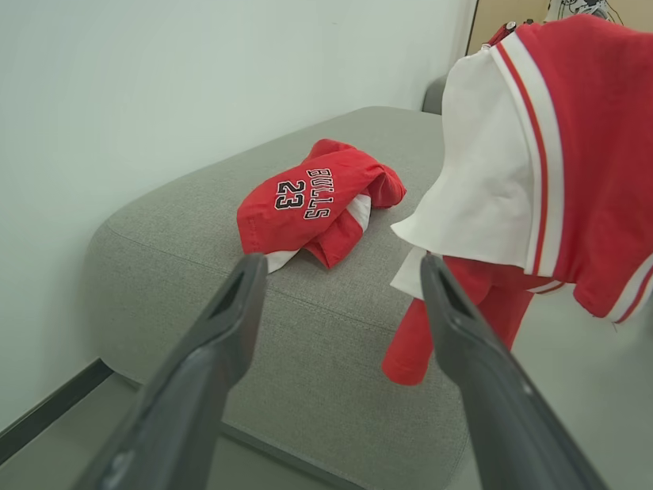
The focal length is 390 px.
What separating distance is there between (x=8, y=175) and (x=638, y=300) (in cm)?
58.2

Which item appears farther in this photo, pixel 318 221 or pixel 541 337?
pixel 541 337

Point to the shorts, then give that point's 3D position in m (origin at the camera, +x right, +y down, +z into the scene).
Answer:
(584, 156), at (0.138, -0.047, 0.196)

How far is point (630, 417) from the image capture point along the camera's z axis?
649 millimetres

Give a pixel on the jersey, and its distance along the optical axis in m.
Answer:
(307,204), 0.380 m

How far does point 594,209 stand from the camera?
0.646 feet

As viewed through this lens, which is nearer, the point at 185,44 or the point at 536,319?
the point at 185,44

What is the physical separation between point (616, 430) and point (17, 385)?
3.095 ft

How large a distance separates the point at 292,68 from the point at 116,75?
0.442 m

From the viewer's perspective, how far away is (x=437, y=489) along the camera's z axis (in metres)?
0.418

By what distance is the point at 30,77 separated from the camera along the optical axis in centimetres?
41.9

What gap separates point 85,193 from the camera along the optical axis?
519 millimetres

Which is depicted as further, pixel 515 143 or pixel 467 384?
pixel 515 143

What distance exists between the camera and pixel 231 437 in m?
0.574

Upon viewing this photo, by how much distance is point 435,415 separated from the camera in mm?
370

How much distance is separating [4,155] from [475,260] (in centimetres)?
49.4

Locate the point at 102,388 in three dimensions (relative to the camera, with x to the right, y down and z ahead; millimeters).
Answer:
(-367, 236, 624)

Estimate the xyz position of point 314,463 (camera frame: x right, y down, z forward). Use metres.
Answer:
(-0.014, 0.267, 0.456)

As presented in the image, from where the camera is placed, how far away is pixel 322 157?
1.345ft
